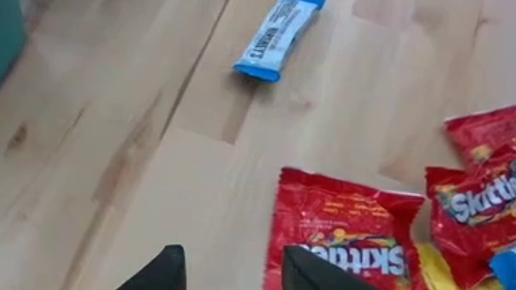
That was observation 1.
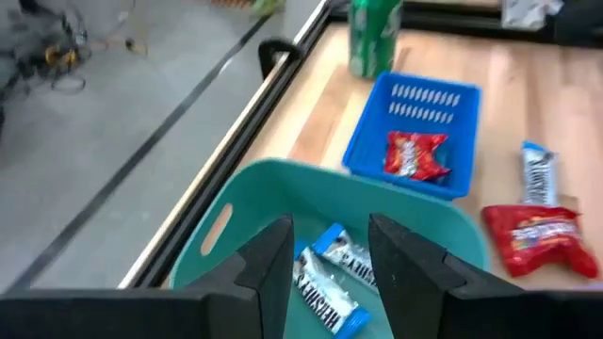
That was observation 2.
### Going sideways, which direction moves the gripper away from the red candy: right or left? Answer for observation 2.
left

